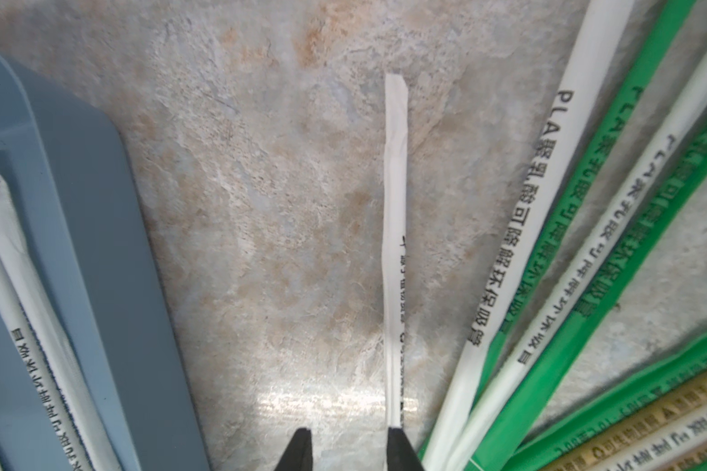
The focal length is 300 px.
Do you know how far the fingertips are from the outermost green straw @ <587, 163>?
119 mm.
what move, relative to the hand itself, reaches the shallow blue-grey plastic storage box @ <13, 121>
Left by 154 mm, up by 83 mm, forward by 83 mm.
Compute the displacement from the fingertips to the white straw @ <605, 21> in the end-effector frame.
Right by 81 mm, up by 112 mm, forward by 64 mm.
